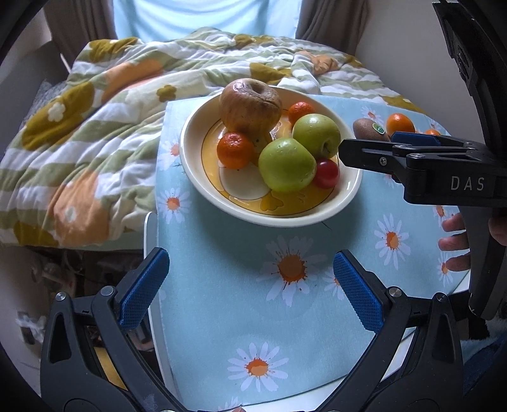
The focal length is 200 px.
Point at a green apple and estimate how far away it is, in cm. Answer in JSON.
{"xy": [287, 168], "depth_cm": 15.6}
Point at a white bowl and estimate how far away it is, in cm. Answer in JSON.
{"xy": [205, 116], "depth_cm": 21.8}
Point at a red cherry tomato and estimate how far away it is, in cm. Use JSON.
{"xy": [326, 177], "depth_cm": 18.2}
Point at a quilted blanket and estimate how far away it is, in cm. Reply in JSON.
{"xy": [113, 95], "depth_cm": 49.8}
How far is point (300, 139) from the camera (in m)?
0.189
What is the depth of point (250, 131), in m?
0.193
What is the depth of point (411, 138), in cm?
14.2
